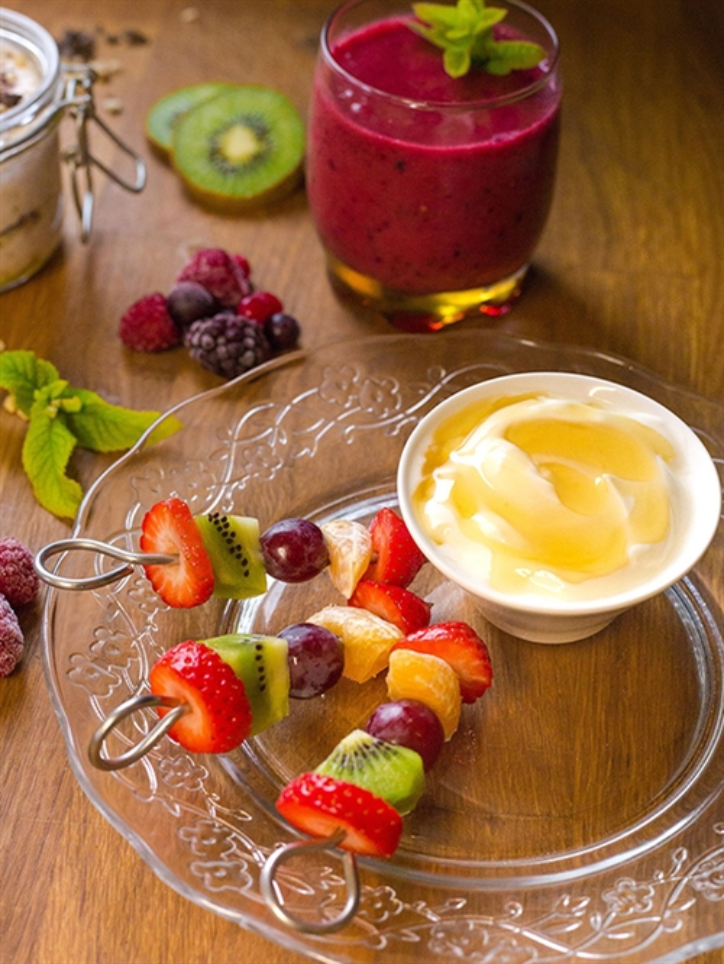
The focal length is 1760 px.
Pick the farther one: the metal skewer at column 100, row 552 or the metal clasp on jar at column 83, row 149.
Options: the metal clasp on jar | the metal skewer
the metal clasp on jar
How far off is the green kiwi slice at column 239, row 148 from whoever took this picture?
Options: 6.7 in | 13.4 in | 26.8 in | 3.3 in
26.8 in
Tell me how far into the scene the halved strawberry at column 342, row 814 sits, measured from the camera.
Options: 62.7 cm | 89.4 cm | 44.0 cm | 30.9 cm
44.0 cm
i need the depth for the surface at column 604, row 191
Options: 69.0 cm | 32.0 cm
69.0 cm
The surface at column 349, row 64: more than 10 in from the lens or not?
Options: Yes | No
Yes
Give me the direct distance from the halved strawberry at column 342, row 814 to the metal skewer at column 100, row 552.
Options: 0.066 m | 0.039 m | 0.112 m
0.112 m
